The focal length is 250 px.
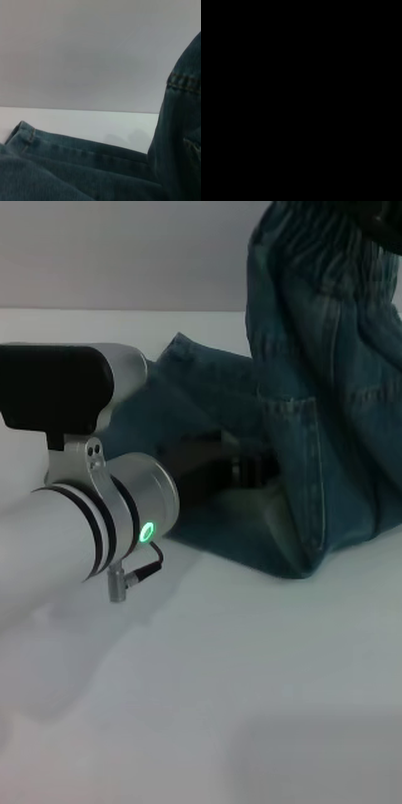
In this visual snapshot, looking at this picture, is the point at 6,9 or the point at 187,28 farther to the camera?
the point at 187,28

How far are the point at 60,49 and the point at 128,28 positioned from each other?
0.090 meters

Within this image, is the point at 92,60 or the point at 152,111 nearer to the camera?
the point at 92,60

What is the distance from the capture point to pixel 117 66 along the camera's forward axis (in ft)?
1.174

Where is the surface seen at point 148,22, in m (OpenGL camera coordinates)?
(0.062, 0.101, -0.330)

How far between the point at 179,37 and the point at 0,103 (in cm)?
25.9

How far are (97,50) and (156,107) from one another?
0.548 ft

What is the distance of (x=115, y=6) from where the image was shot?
30.3cm

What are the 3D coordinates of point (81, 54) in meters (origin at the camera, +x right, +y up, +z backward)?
(-0.024, 0.059, -0.329)

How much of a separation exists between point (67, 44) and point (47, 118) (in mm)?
103

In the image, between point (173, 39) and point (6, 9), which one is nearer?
point (6, 9)

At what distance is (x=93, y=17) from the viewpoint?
0.302 metres

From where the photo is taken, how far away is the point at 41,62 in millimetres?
319

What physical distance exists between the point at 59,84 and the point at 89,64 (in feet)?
0.157

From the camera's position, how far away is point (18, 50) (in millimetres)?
300

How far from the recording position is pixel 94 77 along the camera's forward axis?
0.357 meters

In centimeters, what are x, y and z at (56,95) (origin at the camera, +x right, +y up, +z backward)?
(-6.1, 0.7, -35.6)

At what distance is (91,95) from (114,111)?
5.7cm

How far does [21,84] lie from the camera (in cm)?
32.9

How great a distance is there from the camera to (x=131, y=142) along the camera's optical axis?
358 millimetres

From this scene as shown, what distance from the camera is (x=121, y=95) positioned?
1.299 ft
